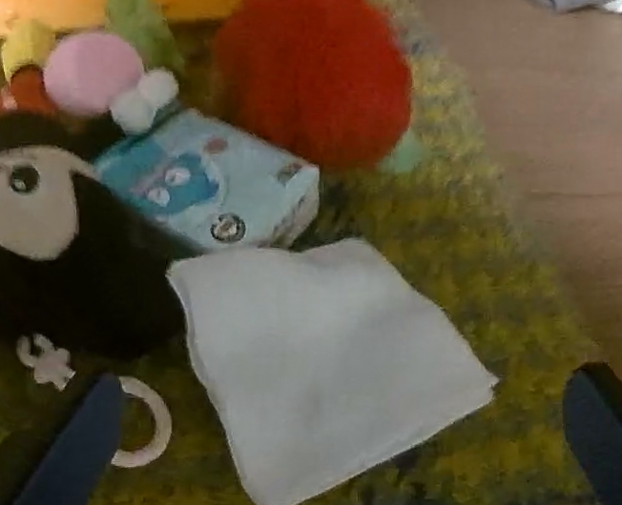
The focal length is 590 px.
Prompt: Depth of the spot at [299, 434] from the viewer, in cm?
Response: About 16 cm.

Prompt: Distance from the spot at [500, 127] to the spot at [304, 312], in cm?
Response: About 16 cm.

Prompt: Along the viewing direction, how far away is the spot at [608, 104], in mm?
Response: About 301 mm.

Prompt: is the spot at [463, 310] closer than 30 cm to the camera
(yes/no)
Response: Yes.

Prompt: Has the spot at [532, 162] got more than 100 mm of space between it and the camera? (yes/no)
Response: Yes.

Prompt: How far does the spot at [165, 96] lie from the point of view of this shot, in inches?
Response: About 8 in.

